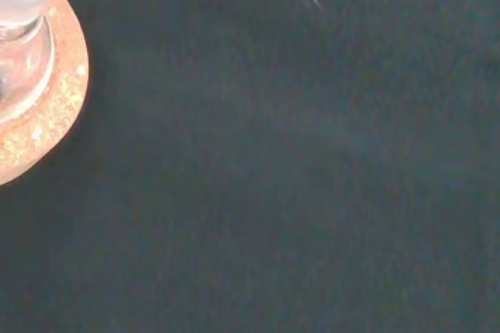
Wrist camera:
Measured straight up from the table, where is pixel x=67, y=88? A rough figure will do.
roughly 3 cm

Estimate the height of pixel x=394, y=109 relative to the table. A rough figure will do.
roughly 0 cm

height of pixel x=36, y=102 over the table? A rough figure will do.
roughly 3 cm

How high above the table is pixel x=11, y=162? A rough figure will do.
roughly 3 cm

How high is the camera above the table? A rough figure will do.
roughly 29 cm

